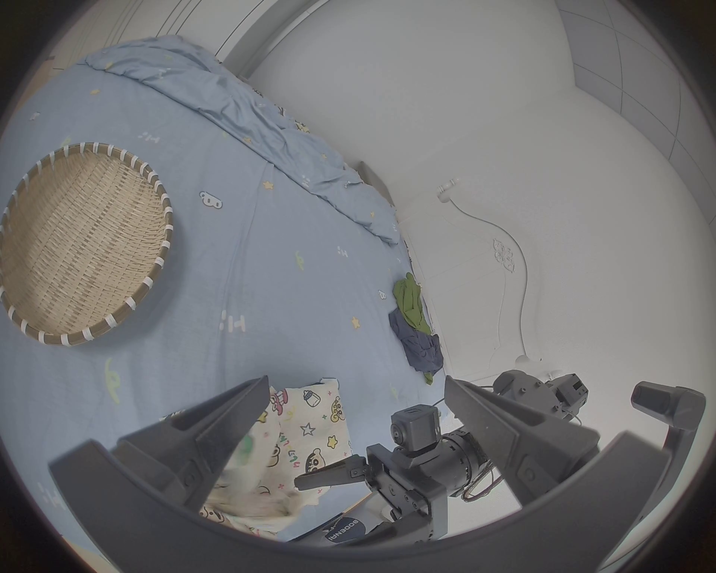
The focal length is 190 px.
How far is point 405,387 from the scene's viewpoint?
0.595 meters

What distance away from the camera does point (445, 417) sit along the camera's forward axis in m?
0.754

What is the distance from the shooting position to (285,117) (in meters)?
0.661

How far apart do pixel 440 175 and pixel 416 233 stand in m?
0.585

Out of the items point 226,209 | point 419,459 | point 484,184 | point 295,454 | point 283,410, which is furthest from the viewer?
point 484,184

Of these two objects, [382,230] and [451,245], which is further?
[451,245]

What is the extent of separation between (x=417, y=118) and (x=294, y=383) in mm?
1935

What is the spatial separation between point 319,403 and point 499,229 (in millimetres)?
1272

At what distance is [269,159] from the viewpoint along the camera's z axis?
0.502 meters

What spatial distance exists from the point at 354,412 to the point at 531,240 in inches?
48.10

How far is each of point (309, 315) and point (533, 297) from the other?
1085 millimetres

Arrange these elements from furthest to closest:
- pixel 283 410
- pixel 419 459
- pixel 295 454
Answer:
pixel 283 410, pixel 295 454, pixel 419 459

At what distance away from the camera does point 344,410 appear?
366 millimetres

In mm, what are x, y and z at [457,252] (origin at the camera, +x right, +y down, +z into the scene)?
(629, -220, 1131)

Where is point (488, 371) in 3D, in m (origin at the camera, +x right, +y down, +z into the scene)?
(0.691, 0.444, 0.852)

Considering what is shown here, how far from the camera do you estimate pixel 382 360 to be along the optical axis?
22.10 inches

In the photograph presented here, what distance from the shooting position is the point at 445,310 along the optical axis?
1.093 m

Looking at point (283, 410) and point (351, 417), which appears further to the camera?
point (351, 417)

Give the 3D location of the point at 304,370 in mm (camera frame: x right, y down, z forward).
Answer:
(-101, 158, 345)

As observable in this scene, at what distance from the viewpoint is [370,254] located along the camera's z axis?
2.640 ft

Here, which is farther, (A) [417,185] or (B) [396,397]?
(A) [417,185]

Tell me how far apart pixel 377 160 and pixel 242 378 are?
1.896m

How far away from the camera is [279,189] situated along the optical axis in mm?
502
